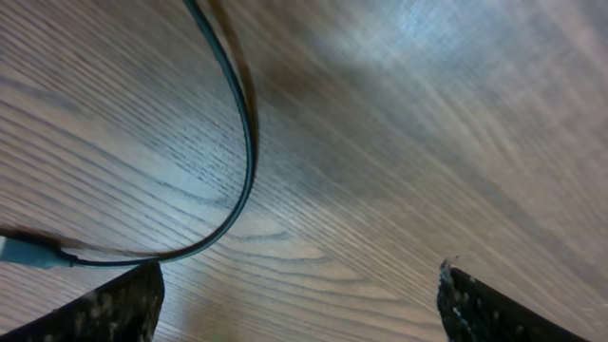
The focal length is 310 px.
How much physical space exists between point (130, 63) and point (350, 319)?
0.200 m

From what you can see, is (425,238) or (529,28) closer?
(529,28)

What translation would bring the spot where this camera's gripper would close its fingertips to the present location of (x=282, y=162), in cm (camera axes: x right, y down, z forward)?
(-1.0, -3.8, 5.9)

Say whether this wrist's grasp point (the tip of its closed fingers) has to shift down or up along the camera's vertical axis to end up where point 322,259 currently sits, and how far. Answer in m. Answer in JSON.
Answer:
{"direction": "down", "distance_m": 0.019}

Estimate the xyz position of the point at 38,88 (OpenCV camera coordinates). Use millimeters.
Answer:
(-120, -37, 137)

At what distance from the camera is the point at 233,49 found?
129 millimetres

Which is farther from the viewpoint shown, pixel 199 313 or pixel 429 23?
pixel 199 313

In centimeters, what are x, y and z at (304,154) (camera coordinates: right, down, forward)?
(0.0, -0.9, 15.2)

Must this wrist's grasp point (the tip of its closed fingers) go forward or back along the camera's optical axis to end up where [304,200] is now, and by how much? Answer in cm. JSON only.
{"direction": "forward", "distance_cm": 7.0}

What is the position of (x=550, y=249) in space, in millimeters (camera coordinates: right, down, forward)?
(146, 46, 181)

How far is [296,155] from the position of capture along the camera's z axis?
0.499 feet

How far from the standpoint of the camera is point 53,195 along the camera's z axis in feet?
0.539

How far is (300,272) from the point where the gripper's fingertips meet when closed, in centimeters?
10.0

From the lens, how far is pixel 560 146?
149 millimetres

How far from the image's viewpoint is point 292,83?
0.135 metres

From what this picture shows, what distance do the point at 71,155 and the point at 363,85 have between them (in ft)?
0.480

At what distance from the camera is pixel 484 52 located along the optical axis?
128mm

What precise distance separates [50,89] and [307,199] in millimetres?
129

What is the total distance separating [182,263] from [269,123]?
0.107 metres

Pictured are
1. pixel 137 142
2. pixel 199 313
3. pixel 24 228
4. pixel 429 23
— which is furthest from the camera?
pixel 199 313

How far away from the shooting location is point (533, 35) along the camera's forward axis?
0.410 feet

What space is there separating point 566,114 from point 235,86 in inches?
5.99

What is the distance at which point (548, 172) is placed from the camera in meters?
0.156

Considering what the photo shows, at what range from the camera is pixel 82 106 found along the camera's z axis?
0.462ft

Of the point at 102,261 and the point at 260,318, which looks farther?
the point at 260,318

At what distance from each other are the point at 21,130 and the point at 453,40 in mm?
201

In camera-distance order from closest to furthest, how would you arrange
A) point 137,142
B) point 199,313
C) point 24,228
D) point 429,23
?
point 429,23 < point 137,142 < point 24,228 < point 199,313
